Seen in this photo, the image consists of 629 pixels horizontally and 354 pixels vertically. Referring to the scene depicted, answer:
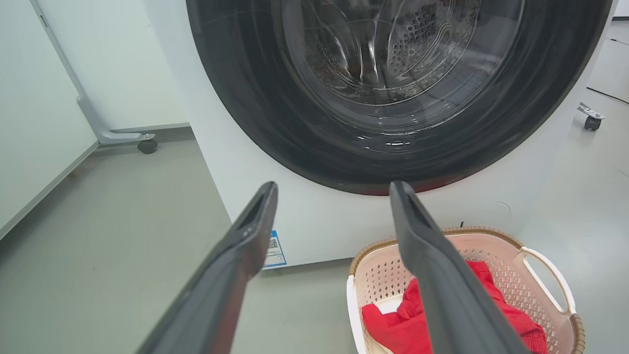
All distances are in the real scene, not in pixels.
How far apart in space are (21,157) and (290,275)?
83.6 centimetres

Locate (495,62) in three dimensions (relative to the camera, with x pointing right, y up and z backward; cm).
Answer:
(25.8, 16.4, -38.2)

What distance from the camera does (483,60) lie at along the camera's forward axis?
39.0 cm

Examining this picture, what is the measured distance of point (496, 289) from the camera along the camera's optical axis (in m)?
0.455

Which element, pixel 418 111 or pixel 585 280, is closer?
pixel 418 111

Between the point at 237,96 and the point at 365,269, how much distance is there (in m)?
0.358

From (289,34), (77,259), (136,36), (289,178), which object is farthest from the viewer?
(136,36)

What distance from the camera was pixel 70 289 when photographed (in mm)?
660

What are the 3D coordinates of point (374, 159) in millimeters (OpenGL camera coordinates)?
(93, 27, -430)

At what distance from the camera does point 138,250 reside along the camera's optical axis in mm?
742

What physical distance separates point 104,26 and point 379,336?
1227mm

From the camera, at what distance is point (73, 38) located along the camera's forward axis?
3.207 feet

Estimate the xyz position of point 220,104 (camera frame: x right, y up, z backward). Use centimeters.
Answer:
(-13.0, 10.2, -40.4)

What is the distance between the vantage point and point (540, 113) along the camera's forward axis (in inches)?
15.15

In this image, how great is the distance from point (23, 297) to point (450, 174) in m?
0.955

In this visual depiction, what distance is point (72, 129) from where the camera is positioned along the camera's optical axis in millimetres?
1036

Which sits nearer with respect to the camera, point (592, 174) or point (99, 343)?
point (99, 343)

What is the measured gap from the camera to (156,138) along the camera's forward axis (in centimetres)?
125.3

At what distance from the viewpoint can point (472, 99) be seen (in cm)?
40.9

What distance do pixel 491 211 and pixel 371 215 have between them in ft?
0.819

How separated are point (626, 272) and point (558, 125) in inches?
17.64

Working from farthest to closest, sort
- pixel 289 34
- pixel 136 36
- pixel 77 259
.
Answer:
1. pixel 136 36
2. pixel 77 259
3. pixel 289 34

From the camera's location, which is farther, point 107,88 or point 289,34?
point 107,88
